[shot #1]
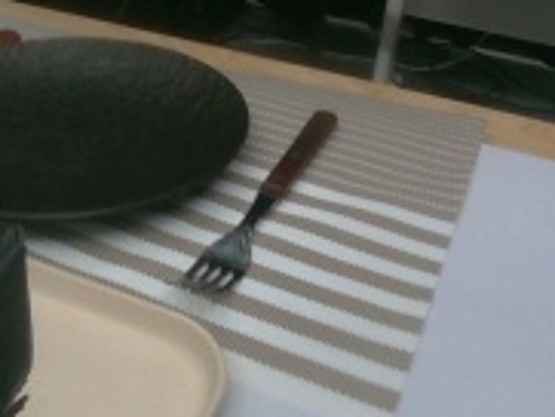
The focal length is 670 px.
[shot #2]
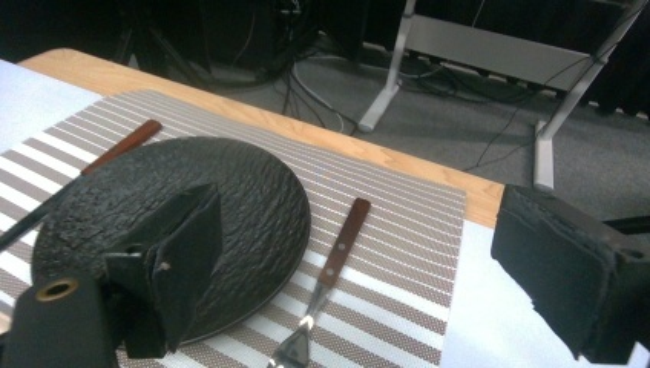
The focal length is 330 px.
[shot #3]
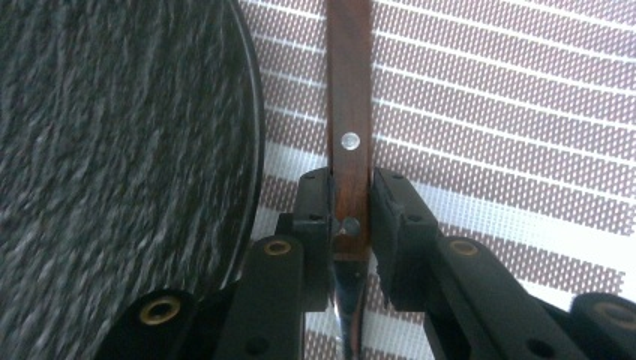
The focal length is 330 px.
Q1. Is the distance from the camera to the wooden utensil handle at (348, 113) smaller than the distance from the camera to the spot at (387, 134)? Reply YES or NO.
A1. YES

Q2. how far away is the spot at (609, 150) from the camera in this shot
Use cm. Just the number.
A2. 11.2

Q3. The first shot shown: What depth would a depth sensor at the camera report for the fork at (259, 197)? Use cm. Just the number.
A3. 36.3

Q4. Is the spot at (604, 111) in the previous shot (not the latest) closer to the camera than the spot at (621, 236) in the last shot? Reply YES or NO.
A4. NO

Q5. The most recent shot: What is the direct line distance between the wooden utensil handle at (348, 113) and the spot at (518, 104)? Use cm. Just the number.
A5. 6.7

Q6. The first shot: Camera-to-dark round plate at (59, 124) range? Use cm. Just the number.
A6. 39.7

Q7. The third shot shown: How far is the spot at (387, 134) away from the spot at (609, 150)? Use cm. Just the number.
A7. 7.7

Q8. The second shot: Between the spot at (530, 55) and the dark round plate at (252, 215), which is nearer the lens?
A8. dark round plate at (252, 215)

